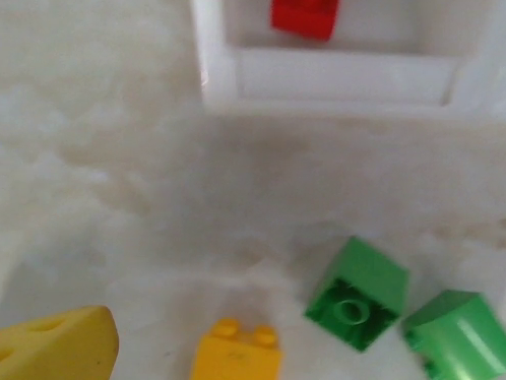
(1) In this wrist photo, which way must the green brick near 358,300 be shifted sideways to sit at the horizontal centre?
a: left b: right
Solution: a: left
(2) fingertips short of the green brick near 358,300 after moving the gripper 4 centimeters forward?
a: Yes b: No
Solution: a: Yes
